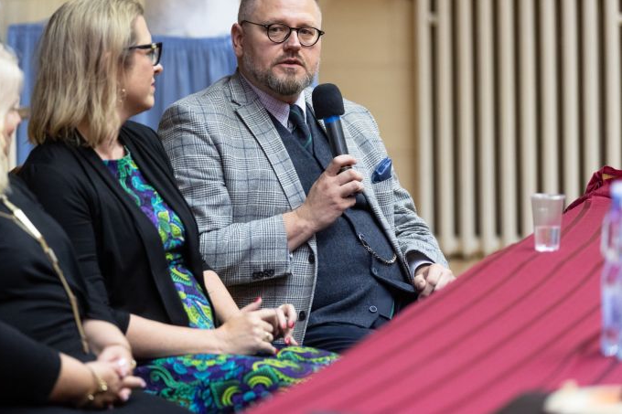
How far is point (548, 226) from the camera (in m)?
4.48
